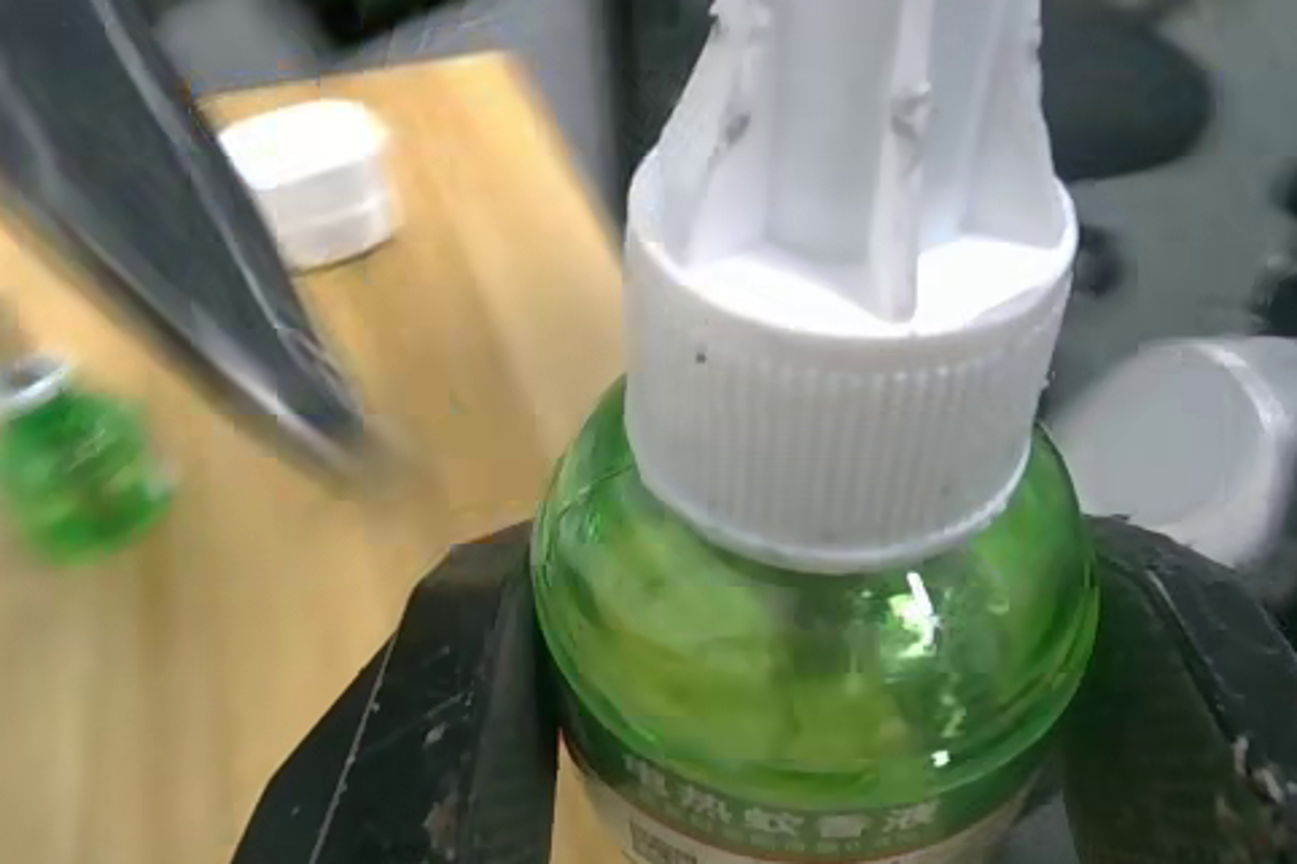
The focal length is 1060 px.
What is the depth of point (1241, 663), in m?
0.066
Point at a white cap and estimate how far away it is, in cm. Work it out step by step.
Location: (854, 230)
Edges: (631, 192), (1061, 192)
Size in pixels = 1061 − 631 = 430 px
True size ≈ 2.5 cm
Distance = focal length × true size ÷ size in pixels = 1060 × 2.5 ÷ 430 = 6.2 cm
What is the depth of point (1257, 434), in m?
0.290
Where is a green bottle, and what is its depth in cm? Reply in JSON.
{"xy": [819, 566], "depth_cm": 6.2}
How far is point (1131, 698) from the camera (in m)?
0.071
